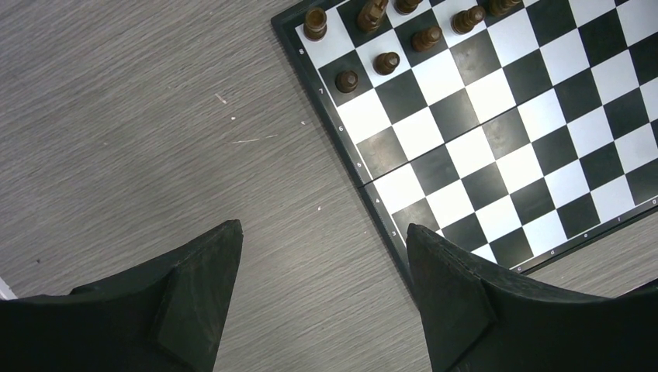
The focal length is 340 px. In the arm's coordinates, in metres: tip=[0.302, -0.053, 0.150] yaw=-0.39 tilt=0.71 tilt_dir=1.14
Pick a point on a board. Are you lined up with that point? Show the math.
Board: pixel (496, 139)
Spot straight below the gripper: (319, 182)
Offset right in the picture: about 0.142 m
Offset up in the picture: about 0.036 m
Picture right, in the arm's axes = (cos(yaw), sin(yaw)) = (cos(-0.39), sin(-0.39)) = (0.925, -0.380)
Picture up, in the arm's axes = (-sin(yaw), cos(yaw)) = (0.380, 0.925)
Move = offset right * picture right + offset up * picture up = 0.142 * (0.925, -0.380) + 0.036 * (0.380, 0.925) = (0.145, -0.021) m
New position = tip + move = (0.302, -0.053) + (0.145, -0.021) = (0.447, -0.074) m
Length of the move = sqrt(0.145^2 + (-0.021)^2) = 0.147 m
Lined up (within 0.02 m)? 0.147 >= 0.02, so no
